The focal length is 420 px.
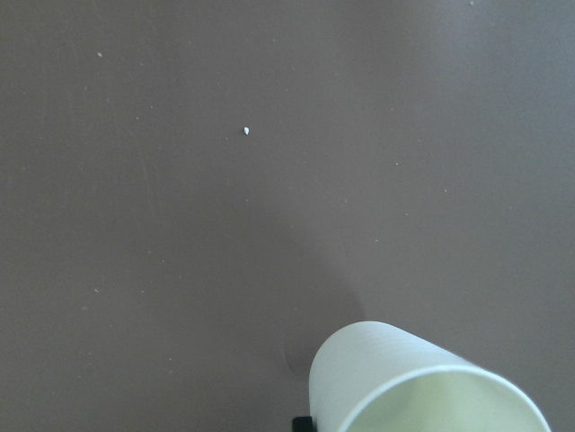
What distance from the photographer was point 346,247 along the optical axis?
22.3 cm

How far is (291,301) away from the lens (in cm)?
22.1

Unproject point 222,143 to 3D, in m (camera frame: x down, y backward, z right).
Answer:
(-0.037, -0.209, -0.033)

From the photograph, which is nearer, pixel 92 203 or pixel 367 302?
pixel 92 203

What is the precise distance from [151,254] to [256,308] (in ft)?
0.20

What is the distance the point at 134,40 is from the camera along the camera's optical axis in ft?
0.65

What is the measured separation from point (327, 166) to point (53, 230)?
0.14 metres

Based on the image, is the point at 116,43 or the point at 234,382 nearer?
the point at 116,43

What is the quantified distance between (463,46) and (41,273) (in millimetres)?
244

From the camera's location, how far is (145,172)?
20.4cm

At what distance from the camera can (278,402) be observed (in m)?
0.22

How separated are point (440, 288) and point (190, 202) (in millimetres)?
144

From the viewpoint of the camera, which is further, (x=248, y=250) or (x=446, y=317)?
(x=446, y=317)

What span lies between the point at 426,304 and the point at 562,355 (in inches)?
3.78

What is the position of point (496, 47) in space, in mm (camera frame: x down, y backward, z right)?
(-93, -226, 113)

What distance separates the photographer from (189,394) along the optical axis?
217 millimetres

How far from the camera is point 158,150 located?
0.20m

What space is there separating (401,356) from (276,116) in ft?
0.43

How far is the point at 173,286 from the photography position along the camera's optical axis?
0.692 ft

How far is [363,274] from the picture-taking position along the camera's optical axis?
0.23 metres

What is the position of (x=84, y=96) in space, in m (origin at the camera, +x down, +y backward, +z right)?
(-0.058, -0.197, -0.096)
